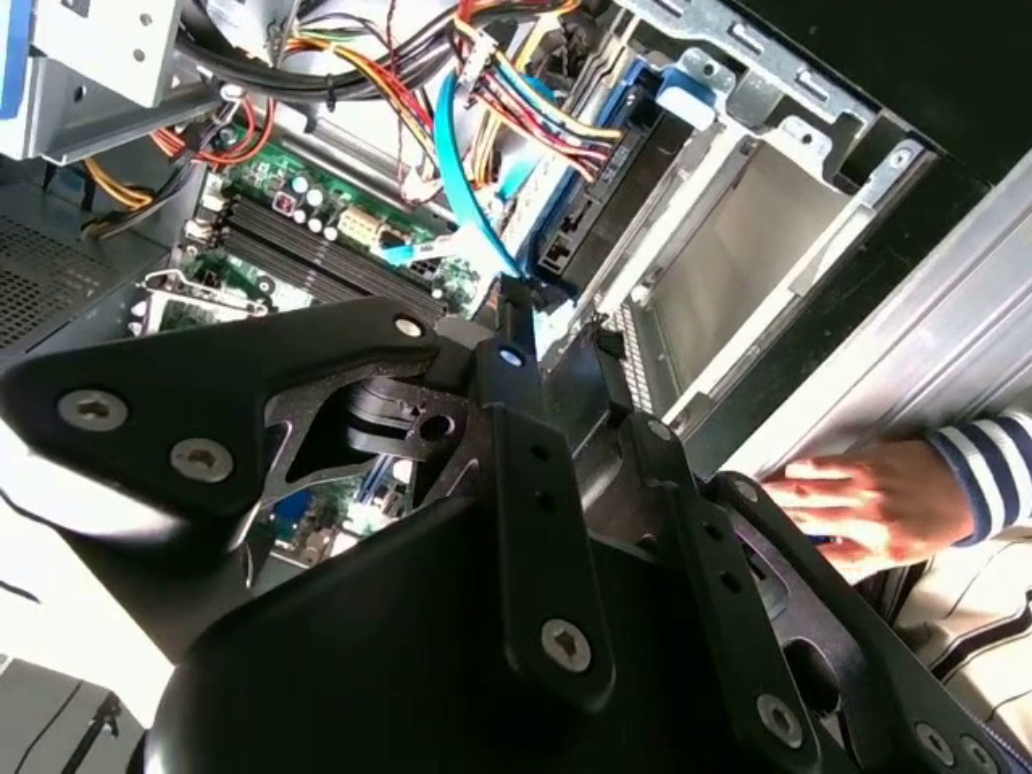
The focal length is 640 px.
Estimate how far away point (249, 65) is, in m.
0.25
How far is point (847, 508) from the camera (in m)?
0.41
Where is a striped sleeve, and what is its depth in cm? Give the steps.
Pixel: (987, 452)
Edges: (976, 421), (1008, 526)
Span in the image = sqrt((1008 - 976)^2 + (526 - 421)^2) = 110 px
Actual span: about 6.7 cm
Depth = focal length * actual span / span in the image = 640 * 6.7 / 110 = 39.0 cm
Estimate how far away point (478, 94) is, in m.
0.18
